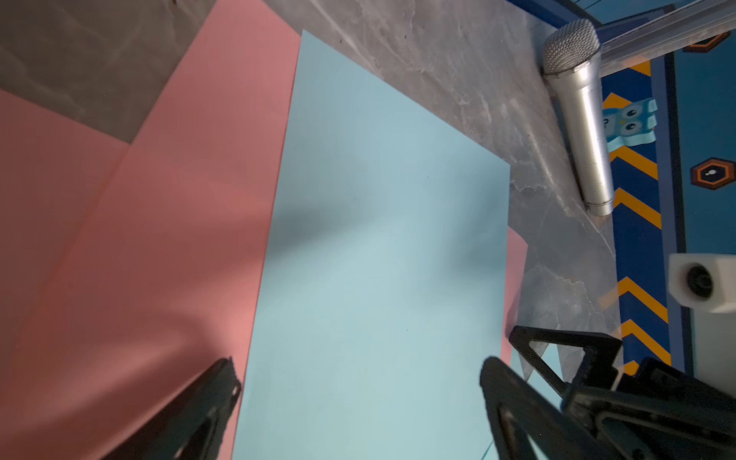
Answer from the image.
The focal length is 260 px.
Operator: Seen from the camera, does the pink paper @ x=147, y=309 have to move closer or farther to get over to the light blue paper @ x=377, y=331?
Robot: farther
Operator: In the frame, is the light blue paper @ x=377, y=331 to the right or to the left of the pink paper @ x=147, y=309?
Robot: right
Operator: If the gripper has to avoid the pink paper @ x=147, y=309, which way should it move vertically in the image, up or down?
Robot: down
